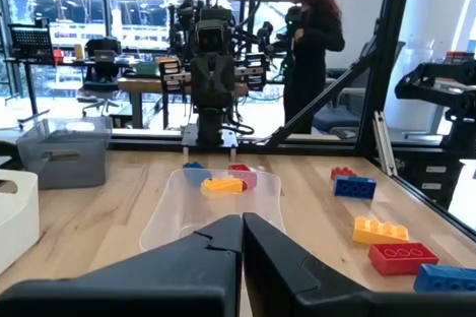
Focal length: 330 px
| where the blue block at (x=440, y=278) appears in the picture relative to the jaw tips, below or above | Below. |
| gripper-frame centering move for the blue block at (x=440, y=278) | 22.6 centimetres to the right and 16.3 centimetres down. |
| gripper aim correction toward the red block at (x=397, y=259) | 20.3 centimetres to the right and 16.8 centimetres down. |
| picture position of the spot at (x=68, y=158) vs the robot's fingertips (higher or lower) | Higher. |
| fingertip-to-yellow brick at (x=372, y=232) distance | 38.7 centimetres. |
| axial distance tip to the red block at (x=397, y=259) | 22.0 centimetres. |
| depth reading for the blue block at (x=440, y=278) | 33.4 centimetres. |
